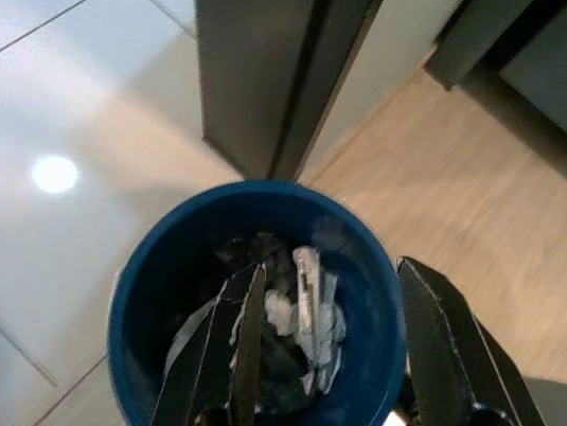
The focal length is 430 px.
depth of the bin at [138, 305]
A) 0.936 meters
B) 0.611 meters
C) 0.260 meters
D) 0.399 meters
D
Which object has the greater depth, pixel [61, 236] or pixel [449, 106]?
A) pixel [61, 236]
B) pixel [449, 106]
B
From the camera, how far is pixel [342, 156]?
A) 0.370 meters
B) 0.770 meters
B
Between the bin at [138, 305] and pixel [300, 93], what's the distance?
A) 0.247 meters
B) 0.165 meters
A
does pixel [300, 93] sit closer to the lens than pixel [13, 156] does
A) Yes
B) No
A
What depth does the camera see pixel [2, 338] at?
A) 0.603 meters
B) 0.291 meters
A
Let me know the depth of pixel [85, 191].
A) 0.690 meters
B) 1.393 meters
A
